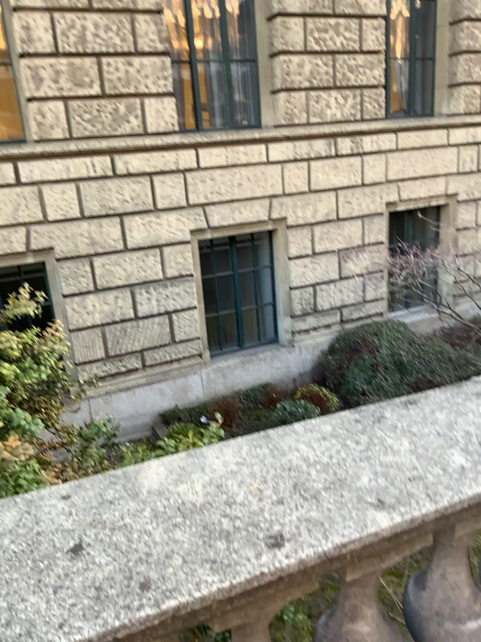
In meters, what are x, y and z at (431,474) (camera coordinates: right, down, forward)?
(0.33, 0.28, 0.91)

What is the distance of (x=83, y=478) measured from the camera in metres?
0.98

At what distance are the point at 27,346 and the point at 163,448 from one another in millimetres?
851

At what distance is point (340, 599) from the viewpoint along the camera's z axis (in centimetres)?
112

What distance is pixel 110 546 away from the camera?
76 cm

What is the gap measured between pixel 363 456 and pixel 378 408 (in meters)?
0.19

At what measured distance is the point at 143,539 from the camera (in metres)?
0.77

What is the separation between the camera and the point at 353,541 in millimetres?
783

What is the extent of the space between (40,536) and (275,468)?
0.39m

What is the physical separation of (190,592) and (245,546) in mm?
102

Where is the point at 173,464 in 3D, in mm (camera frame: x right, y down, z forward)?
(-121, 273, 964)

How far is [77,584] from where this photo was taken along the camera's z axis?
0.69 metres

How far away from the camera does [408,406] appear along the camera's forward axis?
1.13 meters

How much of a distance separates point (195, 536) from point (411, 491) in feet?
1.19

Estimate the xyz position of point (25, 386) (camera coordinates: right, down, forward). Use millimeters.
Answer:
(-833, 281, 2055)

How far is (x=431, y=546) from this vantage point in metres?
1.19

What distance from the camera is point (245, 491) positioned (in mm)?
868
